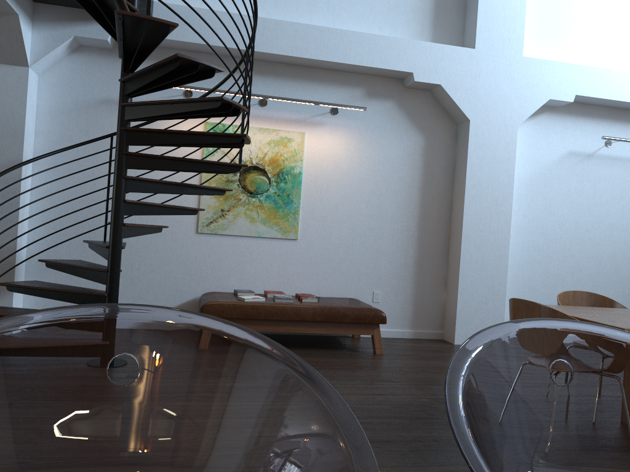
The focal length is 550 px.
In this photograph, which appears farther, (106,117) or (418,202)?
(418,202)

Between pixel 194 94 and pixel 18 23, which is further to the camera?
pixel 194 94

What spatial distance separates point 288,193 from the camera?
19.9ft

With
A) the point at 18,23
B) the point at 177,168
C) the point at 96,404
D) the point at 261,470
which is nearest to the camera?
the point at 261,470

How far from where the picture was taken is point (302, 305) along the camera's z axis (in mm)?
5226

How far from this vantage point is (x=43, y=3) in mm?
5246

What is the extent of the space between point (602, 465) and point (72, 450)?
725mm

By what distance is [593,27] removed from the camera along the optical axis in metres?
6.80

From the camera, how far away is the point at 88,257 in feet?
18.5

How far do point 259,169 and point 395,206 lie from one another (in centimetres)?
162

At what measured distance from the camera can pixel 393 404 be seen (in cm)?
374

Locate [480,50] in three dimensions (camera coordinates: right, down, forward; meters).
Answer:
(1.87, -2.11, 6.17)

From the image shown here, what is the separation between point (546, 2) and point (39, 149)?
19.9 ft

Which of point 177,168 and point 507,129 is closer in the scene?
point 177,168

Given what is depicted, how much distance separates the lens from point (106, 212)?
5.17 m

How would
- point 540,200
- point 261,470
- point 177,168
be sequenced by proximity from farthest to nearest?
point 540,200
point 177,168
point 261,470

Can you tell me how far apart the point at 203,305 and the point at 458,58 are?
3881 mm

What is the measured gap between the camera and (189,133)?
4.21m

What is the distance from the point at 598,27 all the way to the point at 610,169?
1779 mm

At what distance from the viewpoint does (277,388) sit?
2.10 ft

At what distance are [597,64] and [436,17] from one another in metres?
2.19

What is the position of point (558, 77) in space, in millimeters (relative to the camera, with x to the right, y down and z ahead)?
(2845, -1859, 6378)

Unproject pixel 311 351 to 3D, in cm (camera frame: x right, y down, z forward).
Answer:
(-4, 112, 528)
